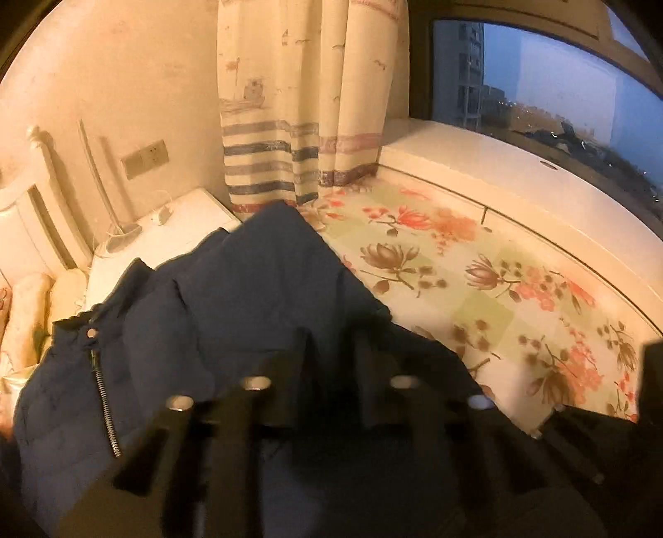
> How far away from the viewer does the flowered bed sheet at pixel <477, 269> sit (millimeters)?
265 mm
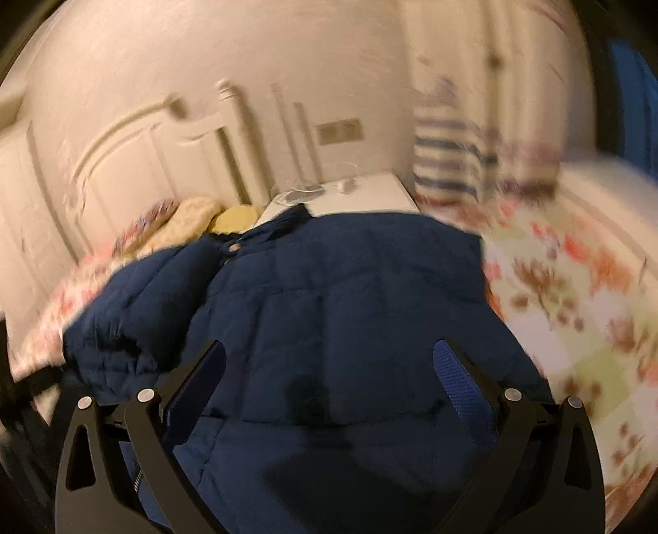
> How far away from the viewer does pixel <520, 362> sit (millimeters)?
110 mm
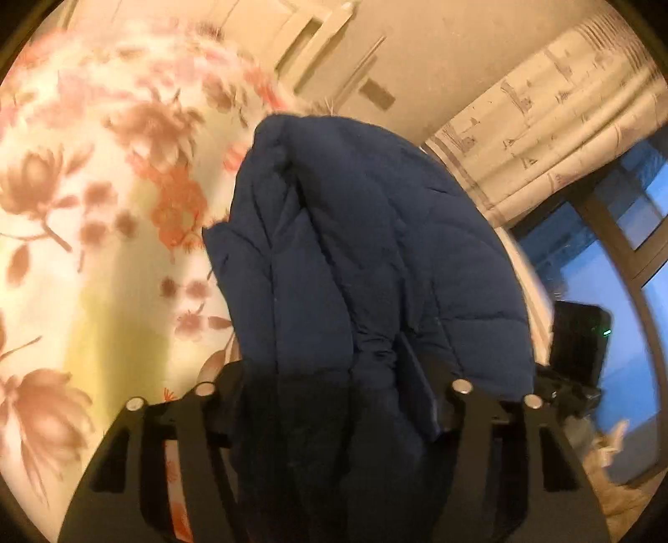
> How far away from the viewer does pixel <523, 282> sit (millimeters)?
655 mm
